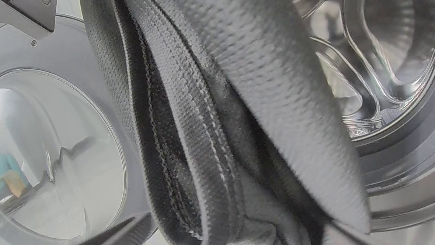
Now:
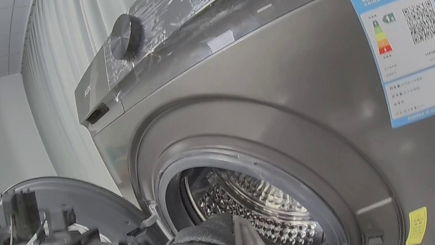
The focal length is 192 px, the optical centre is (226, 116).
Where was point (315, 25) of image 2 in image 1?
out of view
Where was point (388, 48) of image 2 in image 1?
out of view
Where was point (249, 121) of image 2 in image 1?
out of view
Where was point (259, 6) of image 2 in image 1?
out of view
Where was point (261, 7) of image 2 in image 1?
out of view
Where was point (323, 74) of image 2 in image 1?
out of view
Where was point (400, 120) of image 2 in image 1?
out of view
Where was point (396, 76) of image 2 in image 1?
out of view
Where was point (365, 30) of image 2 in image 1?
out of view
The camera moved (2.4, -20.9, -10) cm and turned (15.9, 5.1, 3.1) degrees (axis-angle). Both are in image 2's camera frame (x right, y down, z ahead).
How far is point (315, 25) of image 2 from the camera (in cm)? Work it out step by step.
In image 1: out of view, so can't triangulate
Depth: about 13.3 cm
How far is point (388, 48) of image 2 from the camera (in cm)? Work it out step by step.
In image 1: out of view, so can't triangulate
Depth: about 11.2 cm
